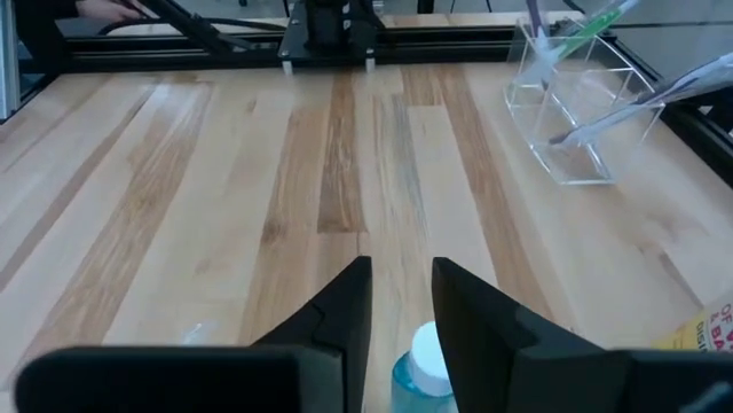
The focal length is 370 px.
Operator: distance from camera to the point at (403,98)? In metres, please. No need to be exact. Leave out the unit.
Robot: 0.44
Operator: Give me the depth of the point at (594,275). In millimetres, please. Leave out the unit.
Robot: 263
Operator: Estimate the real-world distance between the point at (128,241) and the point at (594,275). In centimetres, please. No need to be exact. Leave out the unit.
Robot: 35
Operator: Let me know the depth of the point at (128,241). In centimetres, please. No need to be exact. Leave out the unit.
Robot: 29
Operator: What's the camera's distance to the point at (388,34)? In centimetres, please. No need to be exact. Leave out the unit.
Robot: 51
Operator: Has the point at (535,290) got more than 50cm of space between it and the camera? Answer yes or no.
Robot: No.
